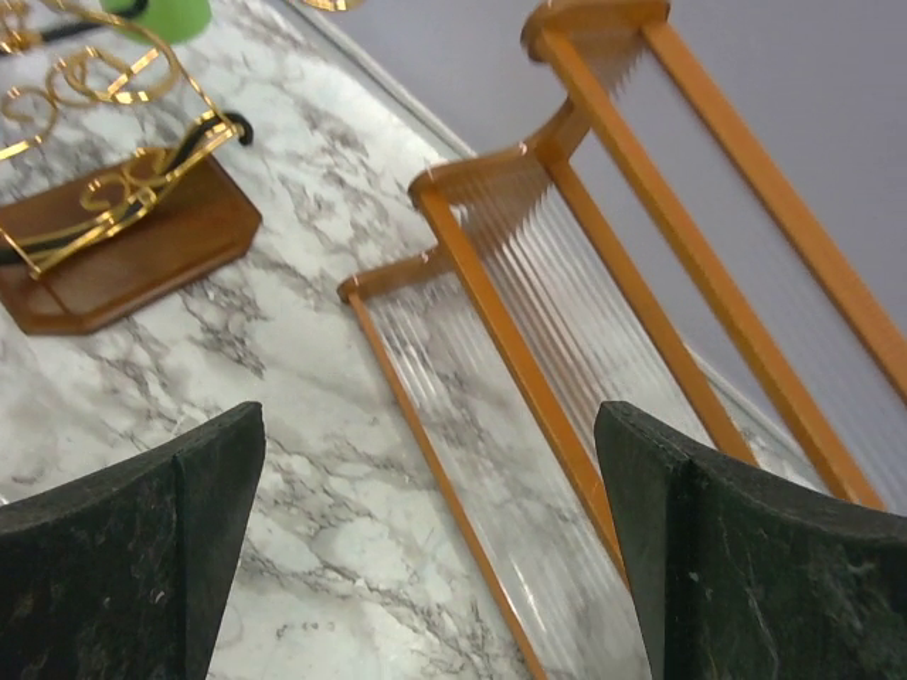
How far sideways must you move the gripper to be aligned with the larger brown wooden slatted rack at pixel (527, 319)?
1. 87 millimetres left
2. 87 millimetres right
2

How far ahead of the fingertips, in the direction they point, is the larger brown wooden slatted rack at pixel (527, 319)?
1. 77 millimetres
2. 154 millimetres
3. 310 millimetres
3

